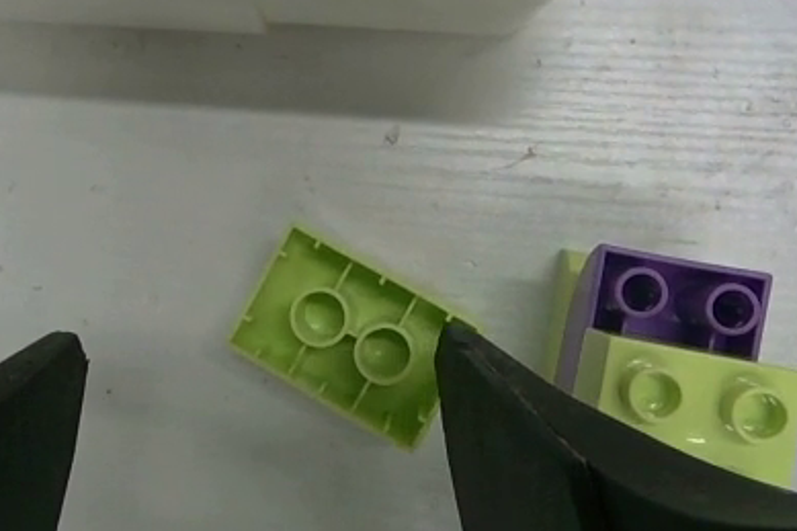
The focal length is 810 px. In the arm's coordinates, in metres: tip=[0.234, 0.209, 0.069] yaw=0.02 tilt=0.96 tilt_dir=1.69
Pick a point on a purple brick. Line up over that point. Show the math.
Purple brick: pixel (683, 304)
Going straight down, the gripper lands at: (285, 339)
Offset right in the image ≈ 0.077 m
Offset up in the image ≈ 0.006 m
Image right, in the arm's axes = (cos(yaw), sin(yaw)) = (cos(0.02), sin(0.02)) = (1.000, 0.020)
Image up, in the arm's axes = (-sin(yaw), cos(yaw)) = (-0.020, 1.000)
Move = offset right * image right + offset up * image up = 0.077 * (1.000, 0.020) + 0.006 * (-0.020, 1.000) = (0.077, 0.008) m
New position = tip + move = (0.234, 0.209) + (0.077, 0.008) = (0.311, 0.217) m
Distance to move = sqrt(0.077^2 + 0.008^2) = 0.077 m
Lined up to begin with (within 0.02 m)? 0.077 >= 0.02, so no
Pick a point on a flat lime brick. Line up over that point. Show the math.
Flat lime brick: pixel (349, 335)
Going straight down, the gripper lands at: (285, 339)
Offset right in the image ≈ 0.014 m
Offset up in the image ≈ 0.001 m
Image right, in the arm's axes = (cos(yaw), sin(yaw)) = (cos(0.02), sin(0.02)) = (1.000, 0.020)
Image up, in the arm's axes = (-sin(yaw), cos(yaw)) = (-0.020, 1.000)
Move = offset right * image right + offset up * image up = 0.014 * (1.000, 0.020) + 0.001 * (-0.020, 1.000) = (0.014, 0.001) m
New position = tip + move = (0.234, 0.209) + (0.014, 0.001) = (0.248, 0.210) m
Distance to move = sqrt(0.014^2 + 0.001^2) = 0.014 m
Lined up to begin with (within 0.02 m)? 0.014 < 0.02, so yes
